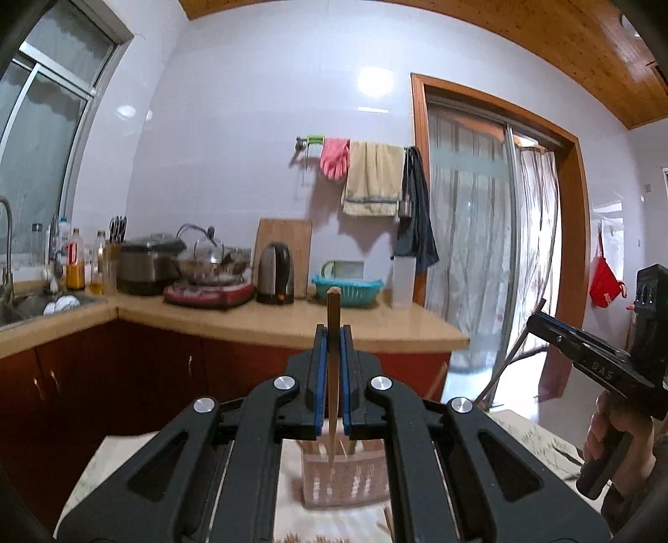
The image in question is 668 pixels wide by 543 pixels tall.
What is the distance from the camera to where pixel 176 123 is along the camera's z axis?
1156mm

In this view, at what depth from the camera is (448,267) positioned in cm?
146.5

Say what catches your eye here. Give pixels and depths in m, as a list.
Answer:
- wooden chopstick [332,303]: 0.111 m
- kitchen counter [293,320]: 0.755 m
- kettle [274,274]: 0.921 m
- teal colander [347,287]: 0.932 m
- pinkish perforated utensil basket [359,481]: 0.270 m

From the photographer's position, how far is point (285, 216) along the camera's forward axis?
1.193 metres

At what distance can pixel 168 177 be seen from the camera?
46.27 inches

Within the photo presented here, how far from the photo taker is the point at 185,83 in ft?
3.736

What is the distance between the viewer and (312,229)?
1197 mm

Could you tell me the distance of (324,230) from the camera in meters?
1.198

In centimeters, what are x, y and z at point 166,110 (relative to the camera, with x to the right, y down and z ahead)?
(-106.8, -101.8, 114.9)

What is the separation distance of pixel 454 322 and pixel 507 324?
0.379 m

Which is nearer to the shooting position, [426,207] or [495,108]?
[426,207]

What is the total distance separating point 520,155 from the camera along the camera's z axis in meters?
1.431

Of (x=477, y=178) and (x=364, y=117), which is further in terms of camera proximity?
(x=477, y=178)

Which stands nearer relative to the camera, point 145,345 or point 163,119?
point 145,345

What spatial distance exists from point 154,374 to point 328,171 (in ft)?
3.435

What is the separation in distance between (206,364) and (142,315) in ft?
0.875

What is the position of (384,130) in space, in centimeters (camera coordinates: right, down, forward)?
(26.1, -71.1, 116.7)

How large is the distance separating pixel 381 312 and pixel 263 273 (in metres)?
0.464
